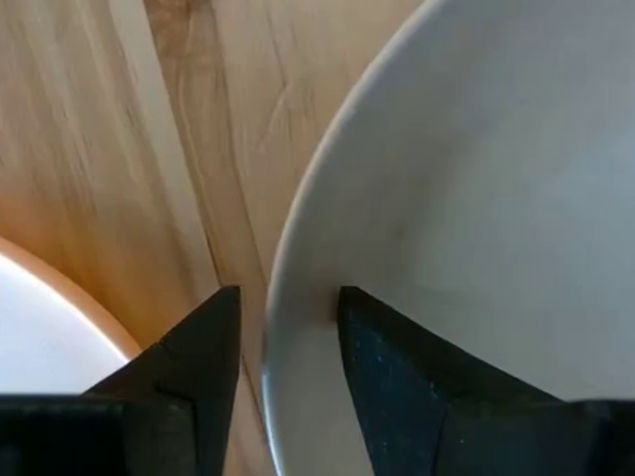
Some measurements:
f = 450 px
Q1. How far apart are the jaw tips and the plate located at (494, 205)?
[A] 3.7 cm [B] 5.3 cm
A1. B

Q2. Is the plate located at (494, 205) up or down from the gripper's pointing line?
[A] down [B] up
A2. B

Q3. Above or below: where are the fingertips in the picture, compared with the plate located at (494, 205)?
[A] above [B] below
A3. B

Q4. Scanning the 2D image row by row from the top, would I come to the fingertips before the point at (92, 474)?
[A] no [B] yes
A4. B

